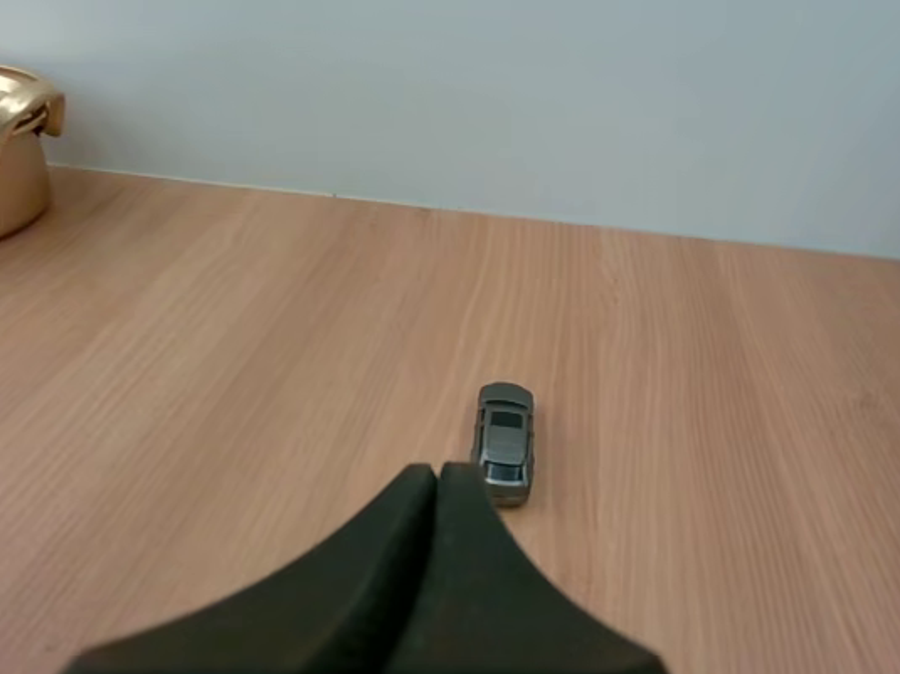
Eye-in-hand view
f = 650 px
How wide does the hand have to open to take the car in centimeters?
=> About 2.5 cm, judging by the image.
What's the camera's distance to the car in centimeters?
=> It's roughly 26.7 cm from the lens.
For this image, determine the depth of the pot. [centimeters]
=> Roughly 36.1 cm.
